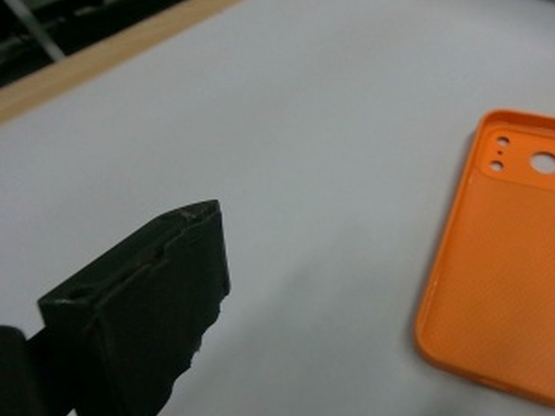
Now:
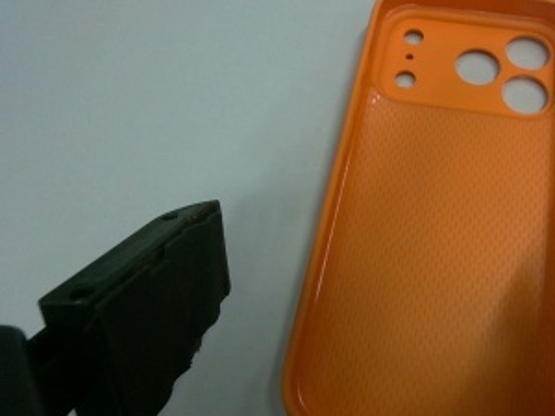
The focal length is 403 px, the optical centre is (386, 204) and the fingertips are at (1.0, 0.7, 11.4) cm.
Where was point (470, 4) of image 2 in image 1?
[542, 124]
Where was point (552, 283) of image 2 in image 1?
out of view
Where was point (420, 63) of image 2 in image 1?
[507, 157]
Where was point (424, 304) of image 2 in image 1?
[501, 300]
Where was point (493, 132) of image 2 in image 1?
[554, 202]
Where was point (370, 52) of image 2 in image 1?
[476, 147]
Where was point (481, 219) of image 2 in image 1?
[542, 254]
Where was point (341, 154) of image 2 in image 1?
[455, 207]
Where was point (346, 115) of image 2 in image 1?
[459, 183]
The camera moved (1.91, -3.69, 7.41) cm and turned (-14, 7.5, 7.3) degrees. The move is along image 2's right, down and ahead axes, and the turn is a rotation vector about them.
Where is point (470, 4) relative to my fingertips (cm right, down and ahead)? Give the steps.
In image 1: (542, 124)
Lens distortion: small
With the camera's turn undone = (542, 124) rotated by (14, -7.5, -7.3) degrees = (476, 3)
Parallax in x = 476 - 470 = 6 px, too small to triangulate
Estimated depth: about 15.4 cm
Right of the camera = (x - centre x) * depth / focal length = (470 - 386) * 15.4 / 403 = 3.2 cm
Down from the camera = (y - centre y) * depth / focal length = (4 - 204) * 15.4 / 403 = -7.6 cm
From the fingertips = (right, down, depth) - fingertips = (3.2, -7.6, 15.4) - (1.0, 0.7, 11.4) = (2.2, -8.3, 4.0) cm
Would the fingertips close on that exact spot? no
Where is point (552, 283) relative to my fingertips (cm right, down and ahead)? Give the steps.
In image 1: out of view, so can't triangulate
Estimated depth: about 11.9 cm
Right of the camera = (x - centre x) * depth / focal length = (552 - 386) * 11.9 / 403 = 4.9 cm
Down from the camera = (y - centre y) * depth / focal length = (283 - 204) * 11.9 / 403 = 2.3 cm
From the fingertips = (right, down, depth) - fingertips = (4.9, 2.3, 11.9) - (1.0, 0.7, 11.4) = (3.9, 1.6, 0.5) cm
Would the fingertips close on that exact spot? maybe
